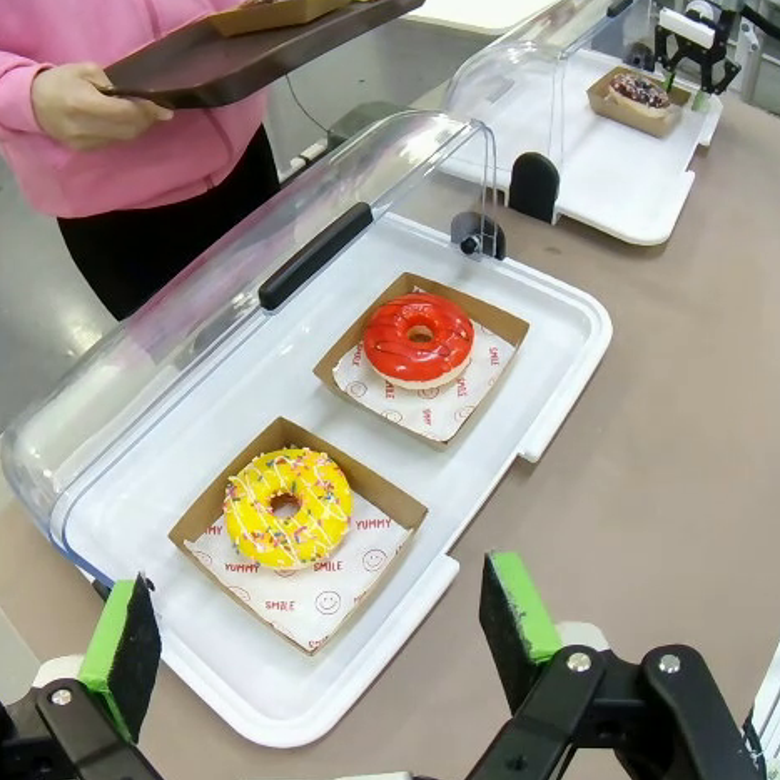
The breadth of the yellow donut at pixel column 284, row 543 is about 9 centimetres.
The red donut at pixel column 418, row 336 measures 9 centimetres across.
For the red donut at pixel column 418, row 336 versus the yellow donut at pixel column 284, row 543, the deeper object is the red donut.
